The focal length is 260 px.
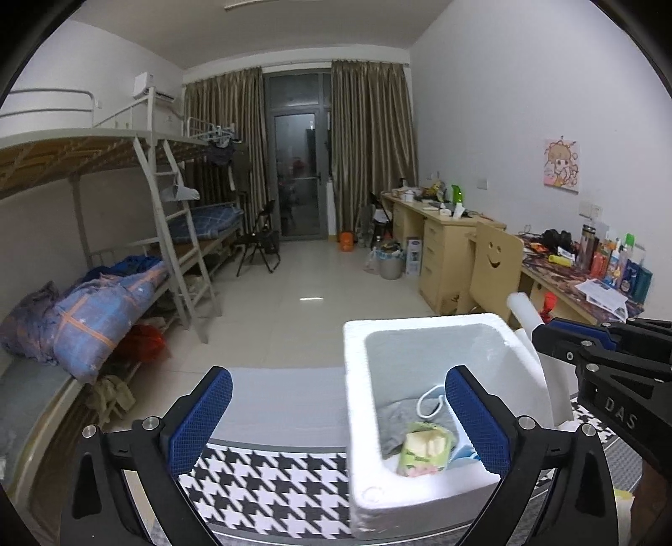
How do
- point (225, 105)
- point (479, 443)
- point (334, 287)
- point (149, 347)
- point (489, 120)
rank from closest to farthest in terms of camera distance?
point (479, 443) → point (149, 347) → point (489, 120) → point (334, 287) → point (225, 105)

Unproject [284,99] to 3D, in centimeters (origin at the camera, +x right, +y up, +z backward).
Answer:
(-77.5, 277.3, -289.8)

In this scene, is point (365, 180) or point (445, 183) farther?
point (365, 180)

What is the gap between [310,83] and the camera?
2805 millimetres

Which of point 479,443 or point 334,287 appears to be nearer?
point 479,443

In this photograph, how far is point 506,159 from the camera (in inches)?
56.99

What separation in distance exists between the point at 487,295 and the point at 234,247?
2986 mm

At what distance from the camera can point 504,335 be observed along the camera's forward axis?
0.720ft

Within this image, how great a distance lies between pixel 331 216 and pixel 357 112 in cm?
159.0

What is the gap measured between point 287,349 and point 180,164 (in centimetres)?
325.4

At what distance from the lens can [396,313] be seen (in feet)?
6.51

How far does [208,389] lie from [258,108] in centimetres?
385.9

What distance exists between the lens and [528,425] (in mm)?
60

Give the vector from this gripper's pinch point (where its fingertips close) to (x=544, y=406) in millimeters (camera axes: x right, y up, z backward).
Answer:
(165, -56, -12)

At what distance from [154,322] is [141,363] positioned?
17.16 inches

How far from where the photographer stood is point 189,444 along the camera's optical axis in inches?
2.58

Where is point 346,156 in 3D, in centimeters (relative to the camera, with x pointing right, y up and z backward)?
(11.7, 185.7, -318.9)

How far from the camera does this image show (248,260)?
9.966 ft

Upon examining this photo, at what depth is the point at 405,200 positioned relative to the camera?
8.128 feet

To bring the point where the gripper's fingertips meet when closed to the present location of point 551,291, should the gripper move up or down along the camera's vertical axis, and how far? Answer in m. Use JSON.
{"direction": "up", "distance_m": 0.038}

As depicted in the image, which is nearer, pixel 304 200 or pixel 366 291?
pixel 366 291

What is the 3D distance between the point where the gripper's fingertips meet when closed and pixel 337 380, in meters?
0.28

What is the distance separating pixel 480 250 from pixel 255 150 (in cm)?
315.9

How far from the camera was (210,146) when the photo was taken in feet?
6.93

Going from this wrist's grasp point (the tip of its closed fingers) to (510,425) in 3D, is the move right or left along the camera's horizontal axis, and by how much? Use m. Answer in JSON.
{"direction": "right", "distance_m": 0.057}

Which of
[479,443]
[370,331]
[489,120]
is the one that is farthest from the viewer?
[489,120]

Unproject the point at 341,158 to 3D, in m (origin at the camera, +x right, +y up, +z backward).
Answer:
(0.042, 1.834, -3.198)
